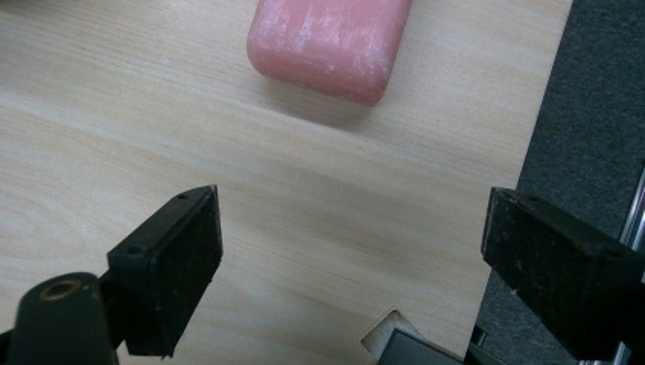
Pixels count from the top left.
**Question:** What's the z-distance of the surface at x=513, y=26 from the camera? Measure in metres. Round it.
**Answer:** Approximately 0.14 m

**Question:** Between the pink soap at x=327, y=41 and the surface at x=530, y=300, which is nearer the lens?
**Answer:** The surface at x=530, y=300

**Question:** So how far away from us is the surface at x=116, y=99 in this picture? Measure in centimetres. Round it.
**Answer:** Approximately 14 cm

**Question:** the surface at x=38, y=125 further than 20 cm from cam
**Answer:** No

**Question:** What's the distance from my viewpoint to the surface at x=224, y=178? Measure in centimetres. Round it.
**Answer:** Approximately 14 cm

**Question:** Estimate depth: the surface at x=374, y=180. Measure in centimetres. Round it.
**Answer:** Approximately 14 cm

